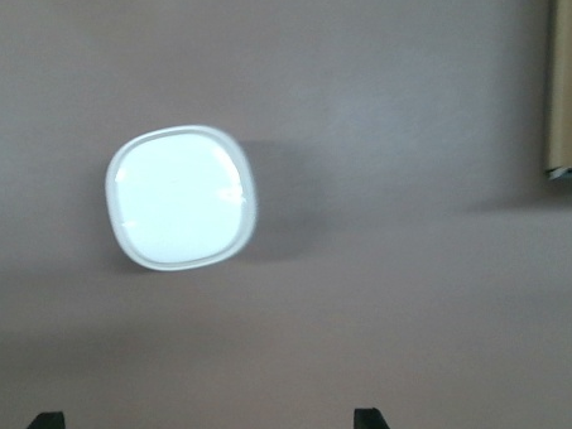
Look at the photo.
From where the picture was taken, the spot at pixel <375, 303> is about 602mm away.
The spot at pixel <258, 194> and the spot at pixel <501, 157> sit about 292mm from each other.
The camera's distance to the spot at pixel <337, 341> comes out to 602mm.
The spot at pixel <393, 115> sits 586mm from the camera.
The spot at pixel <375, 303> and the spot at pixel <337, 341> sit about 66mm from each other.
